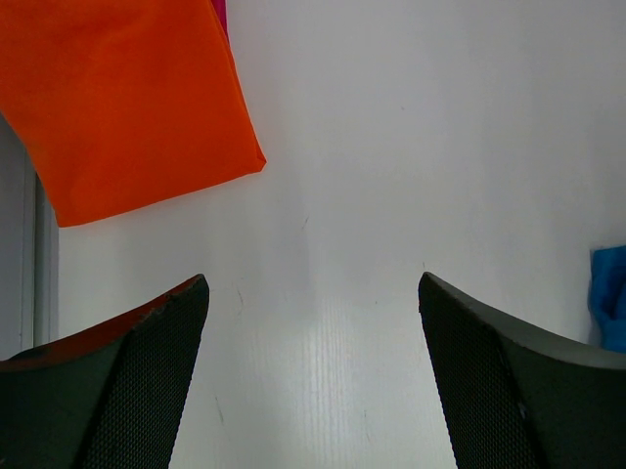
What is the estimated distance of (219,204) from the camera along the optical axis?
33.7 centimetres

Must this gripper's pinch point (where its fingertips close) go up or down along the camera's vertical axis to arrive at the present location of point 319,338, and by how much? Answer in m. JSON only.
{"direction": "down", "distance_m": 0.071}

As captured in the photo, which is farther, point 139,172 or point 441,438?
point 441,438

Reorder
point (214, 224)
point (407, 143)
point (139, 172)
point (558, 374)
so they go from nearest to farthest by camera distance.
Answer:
1. point (558, 374)
2. point (139, 172)
3. point (214, 224)
4. point (407, 143)

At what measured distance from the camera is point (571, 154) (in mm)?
385

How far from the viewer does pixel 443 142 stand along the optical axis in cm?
36.9

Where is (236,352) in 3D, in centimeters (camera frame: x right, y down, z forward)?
(-6.8, 9.8, 32.5)

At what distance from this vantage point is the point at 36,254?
35.7 cm

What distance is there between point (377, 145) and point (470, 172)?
9.6cm

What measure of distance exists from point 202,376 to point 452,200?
27.5 centimetres

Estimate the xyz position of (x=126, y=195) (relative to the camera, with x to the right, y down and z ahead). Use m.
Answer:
(-0.156, -0.034, 0.312)

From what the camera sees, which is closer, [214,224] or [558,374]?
[558,374]

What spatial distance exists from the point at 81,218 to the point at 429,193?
0.304 m

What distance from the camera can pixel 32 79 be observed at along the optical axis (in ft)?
0.826

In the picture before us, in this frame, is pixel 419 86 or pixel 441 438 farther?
pixel 419 86

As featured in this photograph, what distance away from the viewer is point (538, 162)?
0.380 metres

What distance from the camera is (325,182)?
351 mm

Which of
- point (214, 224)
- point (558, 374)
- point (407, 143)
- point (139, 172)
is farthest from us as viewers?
point (407, 143)

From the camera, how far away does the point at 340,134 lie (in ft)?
1.173

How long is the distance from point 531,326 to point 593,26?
0.466 meters

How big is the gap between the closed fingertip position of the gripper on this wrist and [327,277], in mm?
193

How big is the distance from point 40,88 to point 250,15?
19.6 centimetres

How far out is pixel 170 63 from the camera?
29.2 centimetres

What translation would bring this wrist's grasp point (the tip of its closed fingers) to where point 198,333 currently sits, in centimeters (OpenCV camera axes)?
(-4.1, 1.7, -1.3)

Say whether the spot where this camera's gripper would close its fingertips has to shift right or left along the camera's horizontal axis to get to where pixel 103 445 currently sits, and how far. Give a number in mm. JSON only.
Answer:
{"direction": "left", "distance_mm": 41}

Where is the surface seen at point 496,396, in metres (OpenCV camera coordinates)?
(0.041, 0.036, 0.086)

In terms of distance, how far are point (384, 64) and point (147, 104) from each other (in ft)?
0.728
